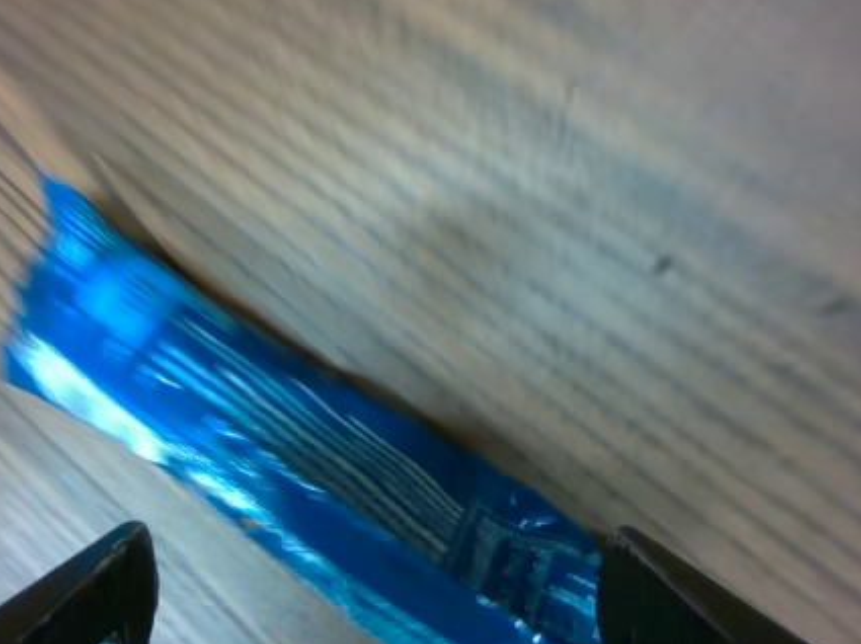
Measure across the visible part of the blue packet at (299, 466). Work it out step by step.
Physical size ≈ 5.3 cm
Opposite edges: (253, 537), (353, 385)
Size in the image = √((353 - 253)² + (537 - 385)²) = 182 px
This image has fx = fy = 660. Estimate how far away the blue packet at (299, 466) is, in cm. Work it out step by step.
Distance = focal length · physical size / size in the image = 660 · 5.3 / 182 = 19.2 cm
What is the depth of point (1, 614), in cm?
6.7
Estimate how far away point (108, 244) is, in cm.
19.1
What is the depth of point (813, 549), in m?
0.177
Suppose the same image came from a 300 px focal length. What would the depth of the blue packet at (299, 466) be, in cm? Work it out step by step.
Distance = focal length · physical size / size in the image = 300 · 5.3 / 182 = 8.7 cm
